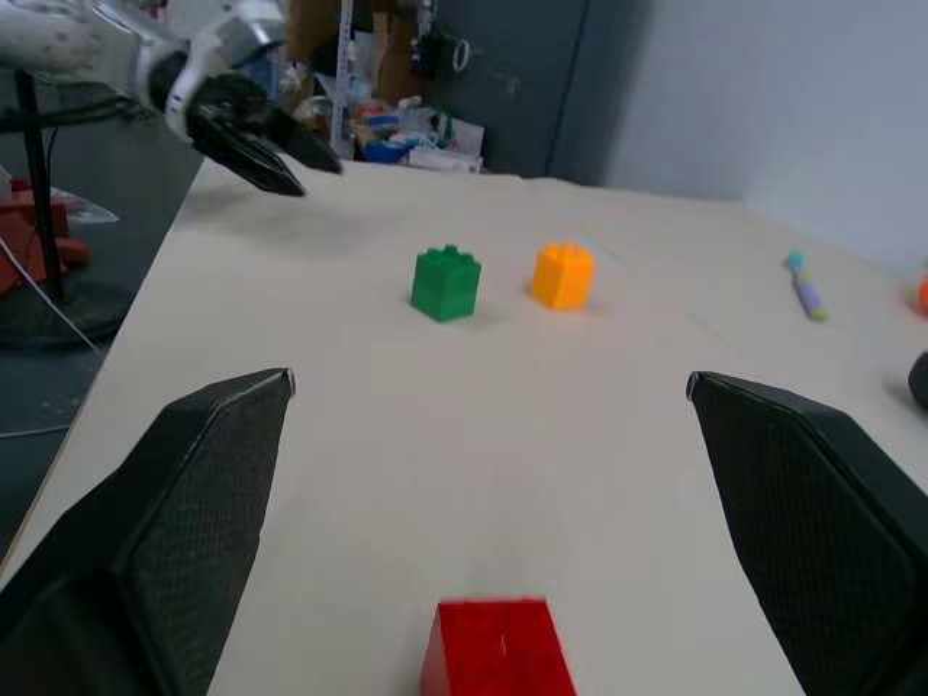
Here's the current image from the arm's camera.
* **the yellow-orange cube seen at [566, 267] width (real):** 4 cm
